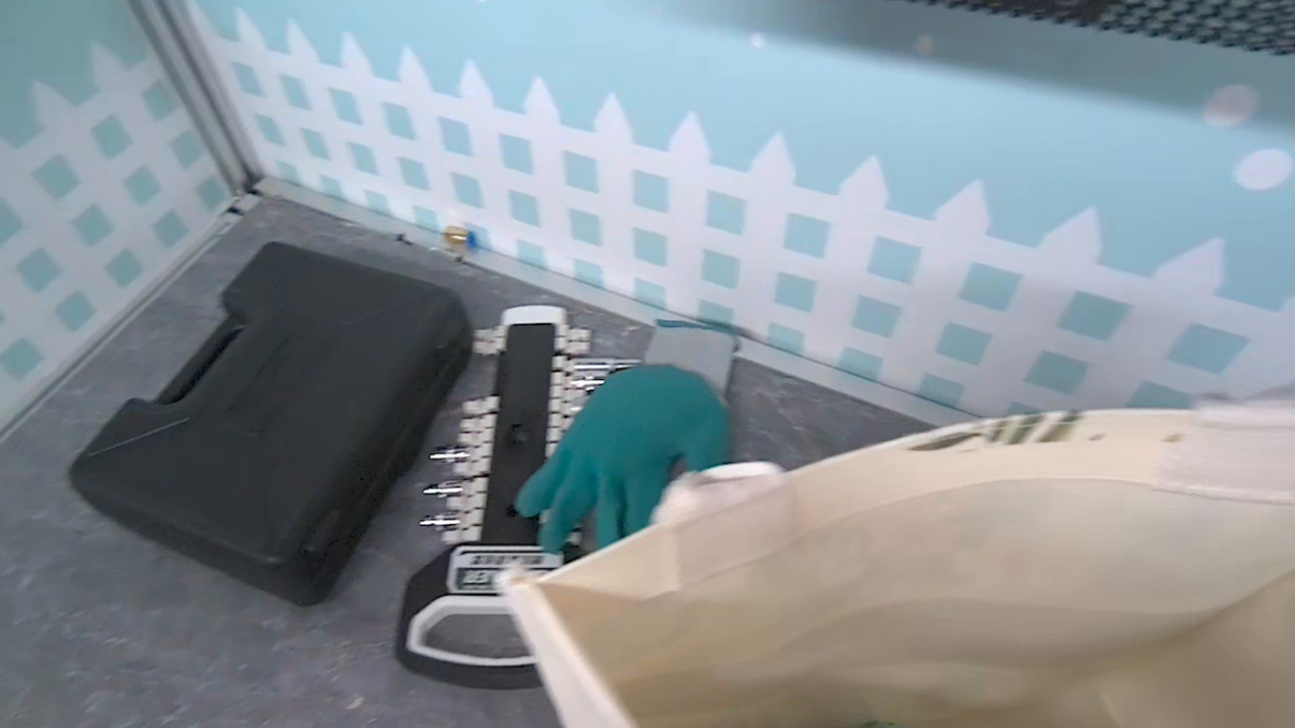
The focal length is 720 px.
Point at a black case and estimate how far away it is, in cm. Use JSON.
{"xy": [253, 464], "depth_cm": 46.5}
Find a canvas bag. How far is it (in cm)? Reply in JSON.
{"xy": [1241, 656], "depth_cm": 28.8}
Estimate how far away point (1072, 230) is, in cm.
41.5
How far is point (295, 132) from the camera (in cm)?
71.4
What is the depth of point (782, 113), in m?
0.45
